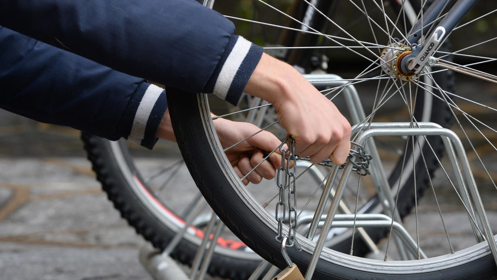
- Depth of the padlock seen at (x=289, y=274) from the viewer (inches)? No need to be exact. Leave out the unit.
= 37
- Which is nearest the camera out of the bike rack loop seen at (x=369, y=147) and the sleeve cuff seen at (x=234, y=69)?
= sleeve cuff
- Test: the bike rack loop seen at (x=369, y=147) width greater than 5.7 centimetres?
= Yes.
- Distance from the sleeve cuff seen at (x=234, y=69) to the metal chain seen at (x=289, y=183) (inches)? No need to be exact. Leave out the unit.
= 7
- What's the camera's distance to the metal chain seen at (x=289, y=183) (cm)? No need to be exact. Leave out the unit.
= 94
